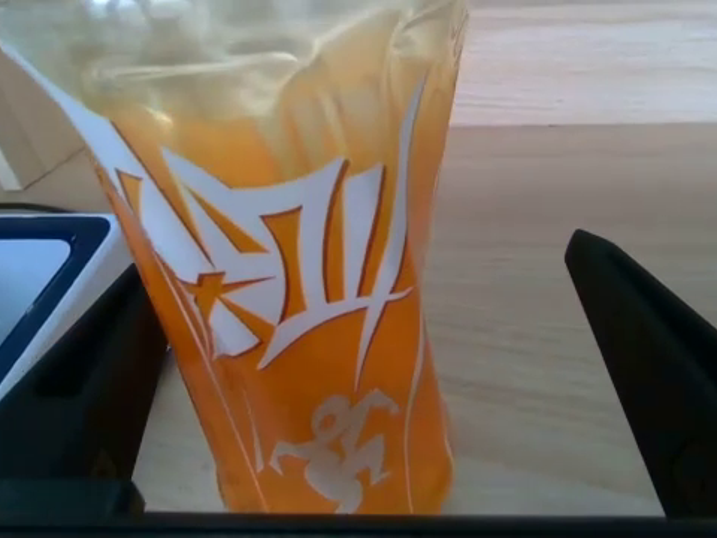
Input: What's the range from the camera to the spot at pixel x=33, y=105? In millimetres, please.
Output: Estimated at 398 millimetres.
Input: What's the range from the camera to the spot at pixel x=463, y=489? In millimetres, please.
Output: Estimated at 167 millimetres.
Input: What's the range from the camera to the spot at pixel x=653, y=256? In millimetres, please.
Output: Estimated at 251 millimetres.
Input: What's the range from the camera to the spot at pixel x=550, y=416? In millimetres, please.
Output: Estimated at 186 millimetres.
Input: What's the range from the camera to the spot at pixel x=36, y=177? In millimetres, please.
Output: Estimated at 404 millimetres.
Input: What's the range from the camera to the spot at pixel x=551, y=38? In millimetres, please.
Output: Estimated at 347 millimetres.
